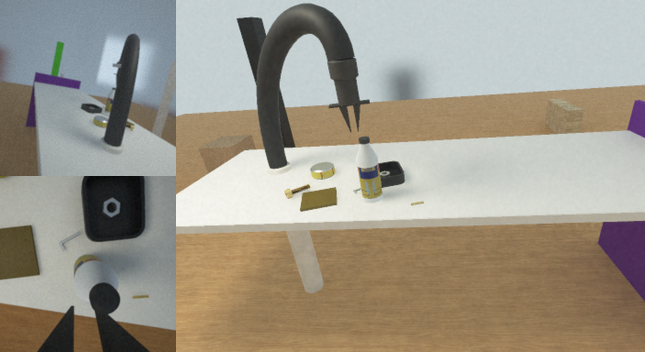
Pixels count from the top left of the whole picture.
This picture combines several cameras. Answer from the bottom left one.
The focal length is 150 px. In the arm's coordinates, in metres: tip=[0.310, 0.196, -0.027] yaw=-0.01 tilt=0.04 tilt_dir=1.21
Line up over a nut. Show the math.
Nut: pixel (115, 205)
Spot straight below the gripper: (80, 286)
Offset right in the image ≈ 0.079 m
Offset up in the image ≈ 0.126 m
Image right, in the arm's axes = (cos(yaw), sin(yaw)) = (cos(-0.01), sin(-0.01)) = (1.000, -0.010)
Image up, in the arm's axes = (-sin(yaw), cos(yaw)) = (0.010, 1.000)
Move = offset right × image right + offset up × image up = 0.079 × (1.000, -0.010) + 0.126 × (0.010, 1.000) = (0.080, 0.125) m
New position = tip + move = (0.310, 0.196) + (0.080, 0.125) = (0.390, 0.321) m
Distance to move = √(0.080² + 0.125²) = 0.148 m
Lined up to begin with (within 0.02 m)? 0.148 ≥ 0.02, so no
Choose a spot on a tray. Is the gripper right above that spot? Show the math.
Tray: pixel (121, 190)
Spot straight below the gripper: (80, 286)
Offset right in the image ≈ 0.093 m
Offset up in the image ≈ 0.157 m
Image right, in the arm's axes = (cos(yaw), sin(yaw)) = (cos(-0.01), sin(-0.01)) = (1.000, -0.010)
Image up, in the arm's axes = (-sin(yaw), cos(yaw)) = (0.010, 1.000)
Move = offset right × image right + offset up × image up = 0.093 × (1.000, -0.010) + 0.157 × (0.010, 1.000) = (0.095, 0.156) m
New position = tip + move = (0.310, 0.196) + (0.095, 0.156) = (0.405, 0.352) m
Distance to move = √(0.095² + 0.156²) = 0.183 m
Lined up (within 0.02 m)? 0.183 ≥ 0.02, so no
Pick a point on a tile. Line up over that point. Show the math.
Tile: pixel (9, 253)
Spot straight below the gripper: (80, 286)
Offset right in the image ≈ -0.142 m
Offset up in the image ≈ 0.035 m
Image right, in the arm's axes = (cos(yaw), sin(yaw)) = (cos(-0.01), sin(-0.01)) = (1.000, -0.010)
Image up, in the arm's axes = (-sin(yaw), cos(yaw)) = (0.010, 1.000)
Move = offset right × image right + offset up × image up = -0.142 × (1.000, -0.010) + 0.035 × (0.010, 1.000) = (-0.142, 0.036) m
New position = tip + move = (0.310, 0.196) + (-0.142, 0.036) = (0.168, 0.232) m
Distance to move = √((-0.142)² + 0.036²) = 0.146 m
Lined up to begin with (within 0.02 m)? 0.146 ≥ 0.02, so no
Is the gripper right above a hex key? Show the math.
Hex key: pixel (68, 240)
Spot straight below the gripper: (80, 286)
Offset right in the image ≈ -0.020 m
Offset up in the image ≈ 0.059 m
Image right, in the arm's axes = (cos(yaw), sin(yaw)) = (cos(-0.01), sin(-0.01)) = (1.000, -0.010)
Image up, in the arm's axes = (-sin(yaw), cos(yaw)) = (0.010, 1.000)
Move = offset right × image right + offset up × image up = -0.020 × (1.000, -0.010) + 0.059 × (0.010, 1.000) = (-0.019, 0.059) m
New position = tip + move = (0.310, 0.196) + (-0.019, 0.059) = (0.291, 0.255) m
Distance to move = √((-0.019)² + 0.059²) = 0.062 m
Lined up (within 0.02 m)? 0.062 ≥ 0.02, so no
